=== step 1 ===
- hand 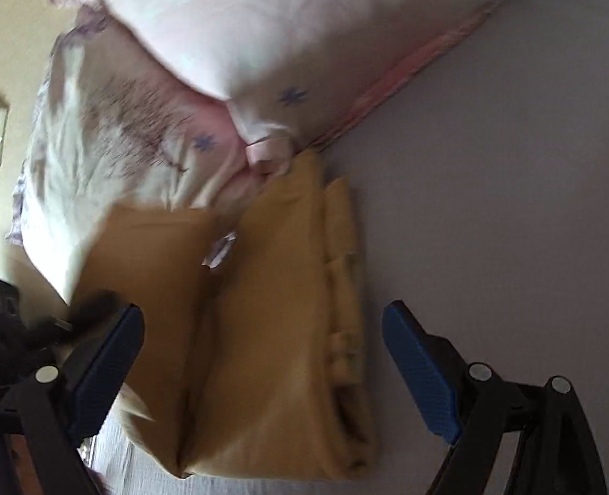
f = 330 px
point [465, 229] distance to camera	17 cm
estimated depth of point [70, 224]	35 cm
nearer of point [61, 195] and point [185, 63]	Point [185, 63]
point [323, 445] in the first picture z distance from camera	14 cm
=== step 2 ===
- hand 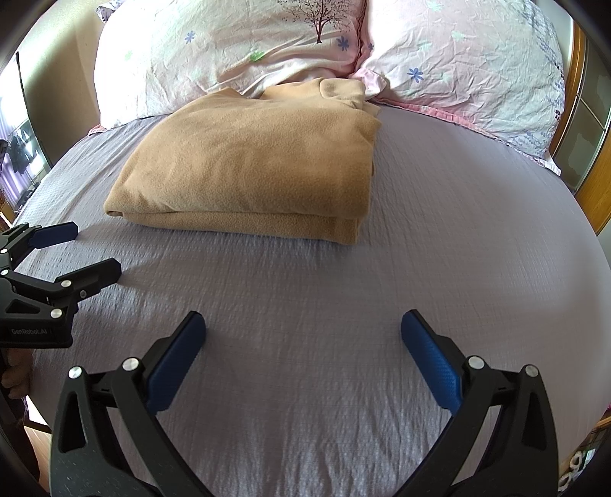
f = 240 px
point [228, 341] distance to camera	11 cm
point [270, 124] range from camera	13 cm
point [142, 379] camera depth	5 cm
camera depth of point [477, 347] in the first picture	13 cm
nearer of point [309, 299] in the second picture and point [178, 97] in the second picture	Point [309, 299] in the second picture
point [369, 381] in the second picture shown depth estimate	9 cm
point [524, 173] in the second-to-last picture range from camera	15 cm
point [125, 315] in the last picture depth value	11 cm
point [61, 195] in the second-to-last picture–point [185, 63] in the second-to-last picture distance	25 cm
